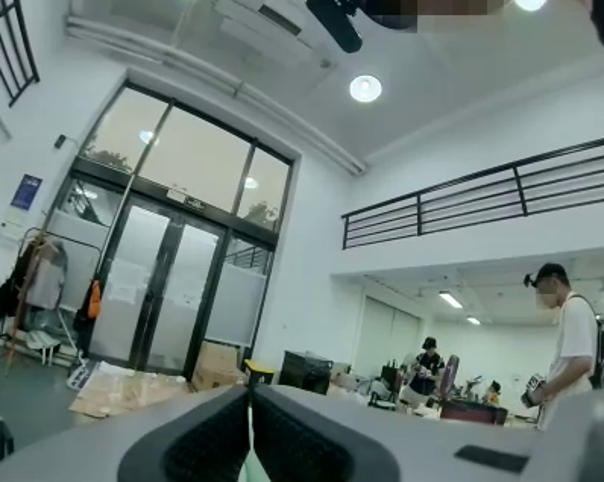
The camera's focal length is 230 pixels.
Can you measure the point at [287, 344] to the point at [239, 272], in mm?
1393 mm

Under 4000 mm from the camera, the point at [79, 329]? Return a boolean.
True

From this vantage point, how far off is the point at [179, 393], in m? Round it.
2.03 m

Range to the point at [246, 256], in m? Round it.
3.53 m

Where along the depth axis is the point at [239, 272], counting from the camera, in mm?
3377 mm

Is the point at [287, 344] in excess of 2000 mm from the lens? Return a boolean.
True

